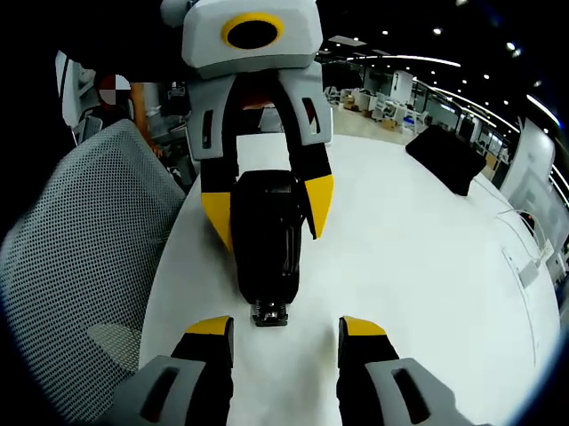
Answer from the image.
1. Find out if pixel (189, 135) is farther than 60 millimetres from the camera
Yes.
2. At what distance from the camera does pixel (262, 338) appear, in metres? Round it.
Roughly 0.12 metres.
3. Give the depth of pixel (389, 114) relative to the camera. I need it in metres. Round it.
Roughly 2.98 metres.
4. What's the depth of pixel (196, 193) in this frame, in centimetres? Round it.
Roughly 25 centimetres.
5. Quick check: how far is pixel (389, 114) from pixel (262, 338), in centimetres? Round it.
Roughly 430 centimetres.
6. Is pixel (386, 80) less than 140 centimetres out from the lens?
No.
